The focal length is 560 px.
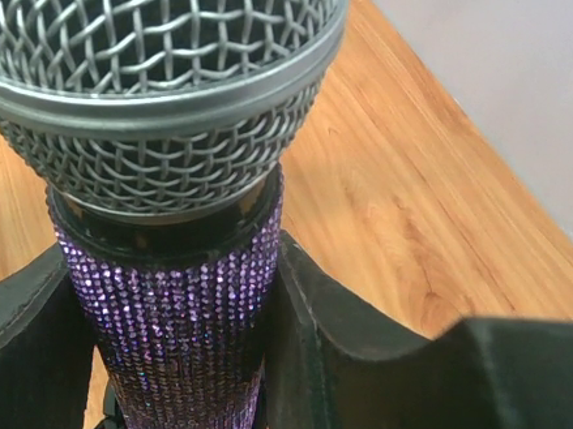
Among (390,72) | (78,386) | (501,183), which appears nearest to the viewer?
(78,386)

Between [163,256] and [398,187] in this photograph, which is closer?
[163,256]

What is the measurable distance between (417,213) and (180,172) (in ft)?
1.44

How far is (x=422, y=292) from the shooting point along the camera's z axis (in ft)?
1.47

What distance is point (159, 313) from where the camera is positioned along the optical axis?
0.10m

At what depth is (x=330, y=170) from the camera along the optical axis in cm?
49.1

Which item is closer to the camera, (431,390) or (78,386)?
(431,390)

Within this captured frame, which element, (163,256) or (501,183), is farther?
(501,183)

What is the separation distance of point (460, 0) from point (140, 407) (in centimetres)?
52.8

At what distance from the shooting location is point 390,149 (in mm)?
525

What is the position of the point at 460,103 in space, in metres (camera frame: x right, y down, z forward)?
(0.169, -0.111, 0.583)

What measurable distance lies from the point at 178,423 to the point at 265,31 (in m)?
0.10

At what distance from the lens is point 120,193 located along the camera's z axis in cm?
7.1

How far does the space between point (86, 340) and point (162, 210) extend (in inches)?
2.50

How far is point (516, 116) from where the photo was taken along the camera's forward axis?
0.54m

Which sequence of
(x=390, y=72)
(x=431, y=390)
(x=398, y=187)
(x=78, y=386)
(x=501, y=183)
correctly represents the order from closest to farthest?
(x=431, y=390), (x=78, y=386), (x=398, y=187), (x=501, y=183), (x=390, y=72)

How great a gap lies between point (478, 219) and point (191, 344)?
0.44 metres

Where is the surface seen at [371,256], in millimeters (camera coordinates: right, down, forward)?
(63, 32, 454)

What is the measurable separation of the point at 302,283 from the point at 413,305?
0.35 meters

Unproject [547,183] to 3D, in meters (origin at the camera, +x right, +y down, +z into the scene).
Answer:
(0.223, -0.029, 0.526)

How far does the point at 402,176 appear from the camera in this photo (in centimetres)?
51.0

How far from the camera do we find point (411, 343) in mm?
77

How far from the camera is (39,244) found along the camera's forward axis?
37.8cm
